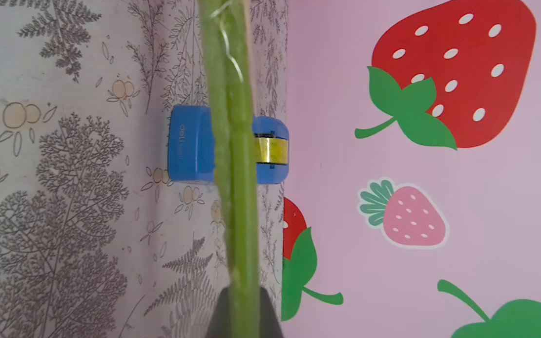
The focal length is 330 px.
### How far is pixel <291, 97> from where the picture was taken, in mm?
Roughly 479 millimeters

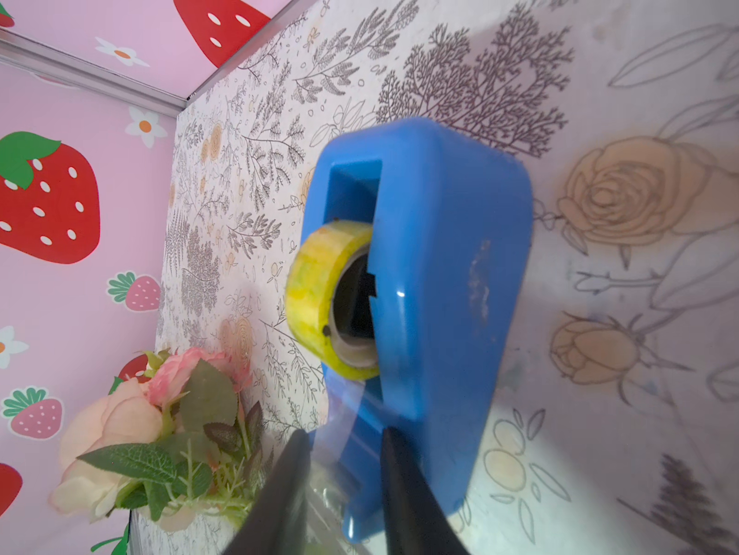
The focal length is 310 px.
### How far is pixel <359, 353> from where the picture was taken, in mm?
Roughly 88 millimeters

